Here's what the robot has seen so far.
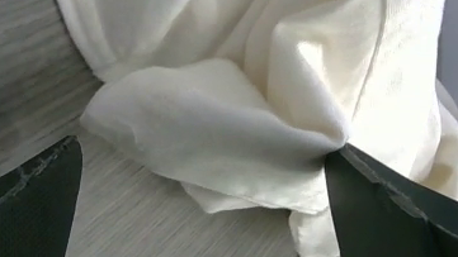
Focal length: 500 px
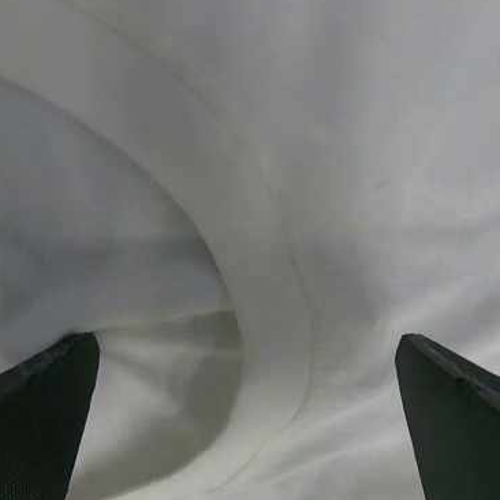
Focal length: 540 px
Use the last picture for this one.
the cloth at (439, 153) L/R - right
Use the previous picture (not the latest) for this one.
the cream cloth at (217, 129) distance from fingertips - 1.0 centimetres
